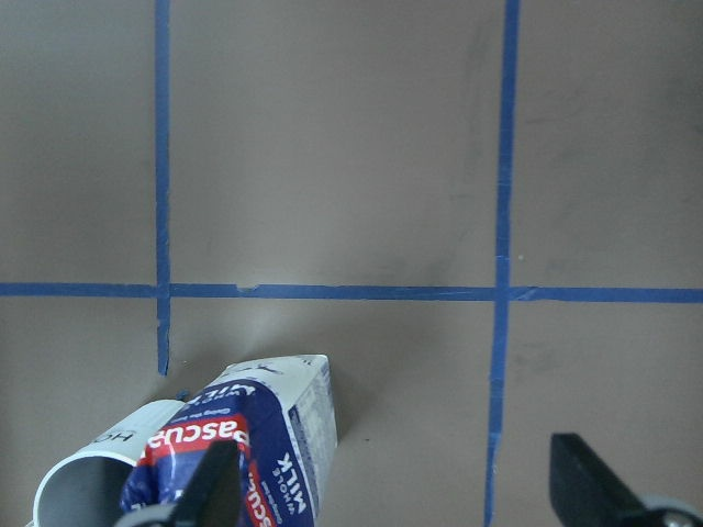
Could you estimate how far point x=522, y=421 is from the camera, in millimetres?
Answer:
Close to 362 mm.
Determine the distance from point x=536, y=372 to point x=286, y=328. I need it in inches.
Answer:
~7.1 in
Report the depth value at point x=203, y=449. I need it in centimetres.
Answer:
Looks like 20.6 cm.
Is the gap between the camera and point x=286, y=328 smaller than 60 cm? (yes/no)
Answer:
yes
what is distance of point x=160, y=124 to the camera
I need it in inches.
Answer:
14.1 in or so.
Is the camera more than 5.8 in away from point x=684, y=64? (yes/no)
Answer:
yes
